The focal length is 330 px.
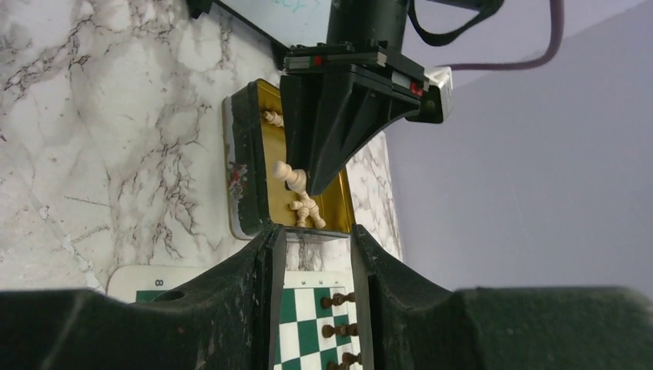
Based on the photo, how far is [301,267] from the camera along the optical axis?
1.371ft

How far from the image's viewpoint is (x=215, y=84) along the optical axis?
38.7 centimetres

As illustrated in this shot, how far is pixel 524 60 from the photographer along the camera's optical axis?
69.9cm

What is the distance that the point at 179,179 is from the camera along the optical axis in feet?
1.017

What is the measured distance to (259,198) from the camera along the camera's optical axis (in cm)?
32.3

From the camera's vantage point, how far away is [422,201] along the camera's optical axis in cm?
72.7

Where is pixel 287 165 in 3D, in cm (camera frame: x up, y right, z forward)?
(1.4, -2.6, 21.9)

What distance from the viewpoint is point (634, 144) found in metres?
0.533

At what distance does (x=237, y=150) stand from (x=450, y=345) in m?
0.343

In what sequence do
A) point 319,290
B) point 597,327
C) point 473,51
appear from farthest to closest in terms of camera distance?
1. point 473,51
2. point 319,290
3. point 597,327

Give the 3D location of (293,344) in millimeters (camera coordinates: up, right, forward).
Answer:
(-172, -38, 366)

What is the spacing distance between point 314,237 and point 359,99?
0.233 meters

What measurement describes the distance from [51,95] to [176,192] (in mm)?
115

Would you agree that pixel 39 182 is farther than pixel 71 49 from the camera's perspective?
No

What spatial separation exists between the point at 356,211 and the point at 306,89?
0.378 meters

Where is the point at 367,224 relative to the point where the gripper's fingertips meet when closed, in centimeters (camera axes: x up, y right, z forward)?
(-4.9, 7.7, 45.9)

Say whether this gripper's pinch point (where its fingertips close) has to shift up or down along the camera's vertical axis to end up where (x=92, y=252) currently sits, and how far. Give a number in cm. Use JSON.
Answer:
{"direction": "down", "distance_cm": 2.7}

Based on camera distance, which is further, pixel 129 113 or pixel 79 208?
pixel 129 113

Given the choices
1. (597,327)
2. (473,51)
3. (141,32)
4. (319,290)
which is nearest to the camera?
(597,327)

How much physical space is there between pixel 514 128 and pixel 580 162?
0.434ft

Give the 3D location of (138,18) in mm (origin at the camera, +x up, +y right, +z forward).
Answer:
(165, -186, 323)

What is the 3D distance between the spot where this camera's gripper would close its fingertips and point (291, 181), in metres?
0.078

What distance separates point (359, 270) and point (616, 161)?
25.28 inches

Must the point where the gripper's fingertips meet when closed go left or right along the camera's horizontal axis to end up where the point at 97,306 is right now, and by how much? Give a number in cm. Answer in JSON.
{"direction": "left", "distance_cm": 1.9}

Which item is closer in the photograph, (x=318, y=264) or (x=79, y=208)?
(x=79, y=208)

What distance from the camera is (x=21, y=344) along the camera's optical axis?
0.031m

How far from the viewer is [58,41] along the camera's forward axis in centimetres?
25.6
